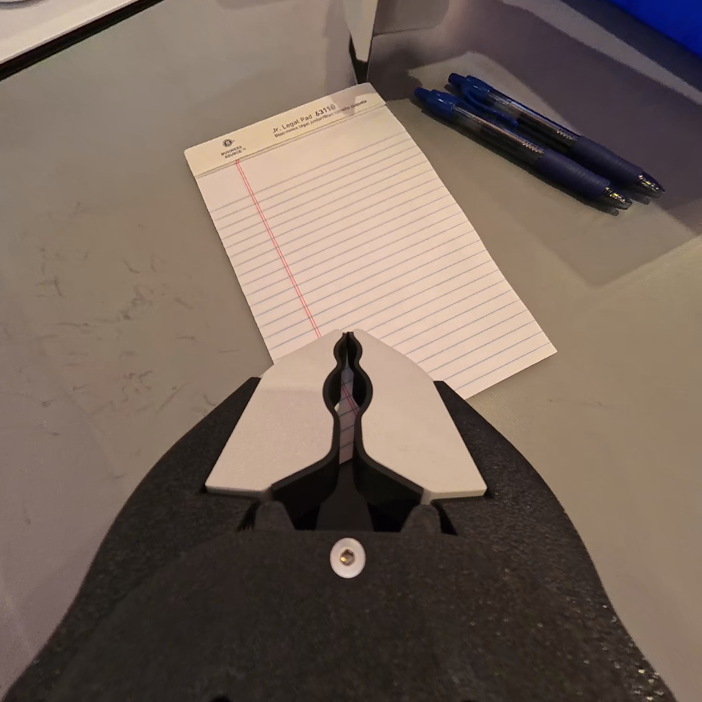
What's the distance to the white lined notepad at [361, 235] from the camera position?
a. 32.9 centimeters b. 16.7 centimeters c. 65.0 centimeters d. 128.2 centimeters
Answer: b. 16.7 centimeters
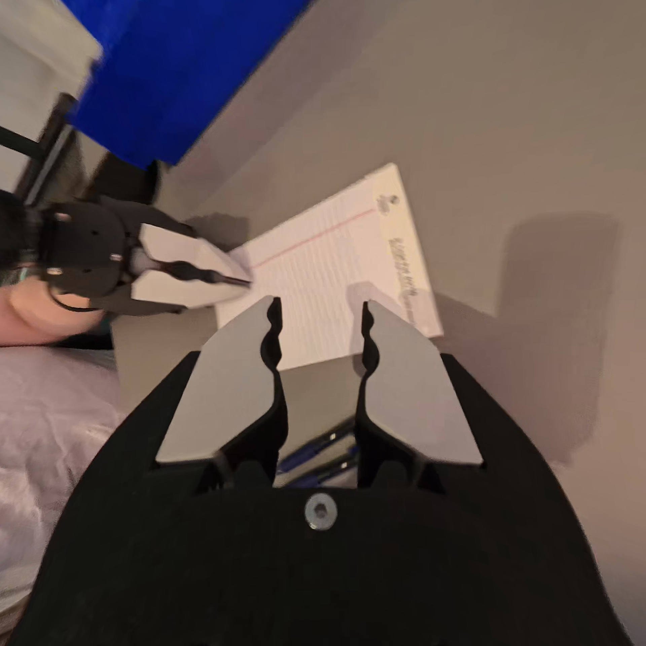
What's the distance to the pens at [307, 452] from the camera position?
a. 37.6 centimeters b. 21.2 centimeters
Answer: b. 21.2 centimeters
